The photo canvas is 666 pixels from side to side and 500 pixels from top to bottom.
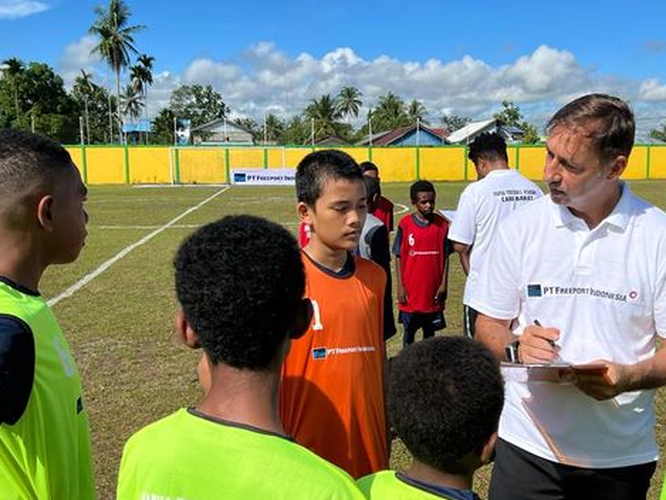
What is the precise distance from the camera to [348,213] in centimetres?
296

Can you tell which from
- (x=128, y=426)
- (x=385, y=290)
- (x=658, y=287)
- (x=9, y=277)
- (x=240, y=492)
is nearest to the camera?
(x=240, y=492)

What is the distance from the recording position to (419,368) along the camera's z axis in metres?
1.73

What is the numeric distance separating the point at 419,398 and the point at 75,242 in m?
1.27

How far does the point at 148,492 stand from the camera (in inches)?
59.9

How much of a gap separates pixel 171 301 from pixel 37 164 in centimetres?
775

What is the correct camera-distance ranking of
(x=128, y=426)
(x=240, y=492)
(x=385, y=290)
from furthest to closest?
(x=128, y=426) > (x=385, y=290) > (x=240, y=492)

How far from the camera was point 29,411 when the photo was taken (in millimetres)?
1782

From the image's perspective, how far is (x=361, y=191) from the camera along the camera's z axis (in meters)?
3.10

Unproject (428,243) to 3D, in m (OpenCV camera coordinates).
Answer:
(0.97, -0.06, 6.67)

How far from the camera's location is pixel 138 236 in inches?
653

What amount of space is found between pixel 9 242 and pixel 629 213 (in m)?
2.18

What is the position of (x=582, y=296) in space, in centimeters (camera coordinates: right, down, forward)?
(97, 18, 252)

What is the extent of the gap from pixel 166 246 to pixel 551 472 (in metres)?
13.3

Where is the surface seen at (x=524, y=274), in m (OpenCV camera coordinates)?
(0.78, 0.10, 2.67)

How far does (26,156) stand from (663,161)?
5188cm

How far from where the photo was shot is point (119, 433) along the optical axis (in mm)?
5155

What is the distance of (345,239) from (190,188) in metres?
35.8

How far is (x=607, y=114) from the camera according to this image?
2527 millimetres

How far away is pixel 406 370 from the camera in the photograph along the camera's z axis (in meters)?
1.76

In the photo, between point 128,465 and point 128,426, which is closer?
point 128,465

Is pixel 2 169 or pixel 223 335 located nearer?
pixel 223 335

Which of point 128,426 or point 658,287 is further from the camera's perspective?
point 128,426
